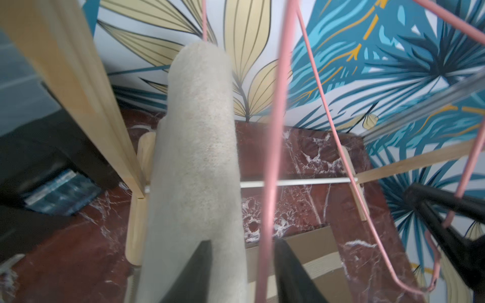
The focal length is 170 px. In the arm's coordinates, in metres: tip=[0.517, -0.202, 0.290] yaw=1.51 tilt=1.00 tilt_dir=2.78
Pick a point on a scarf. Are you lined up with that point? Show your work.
Scarf: pixel (194, 157)
Spot straight below the gripper: (241, 246)
Gap right in the picture ≈ -0.027 m
Gap up in the picture ≈ 0.056 m
Picture right, in the arm's axes = (cos(yaw), sin(yaw)) = (cos(1.51), sin(1.51)) = (0.061, 0.998)
Picture up, in the arm's axes = (-sin(yaw), cos(yaw)) = (-0.998, 0.061)
Move = gap right × picture right + gap up × picture up = -0.027 × (0.061, 0.998) + 0.056 × (-0.998, 0.061) = (-0.058, -0.024) m
Target = tip + move = (0.517, -0.202) + (-0.058, -0.024) = (0.459, -0.226) m
Distance to move = √((-0.058)² + (-0.024)²) = 0.063 m
Lined up (within 0.02 m)? 0.063 ≥ 0.02, so no
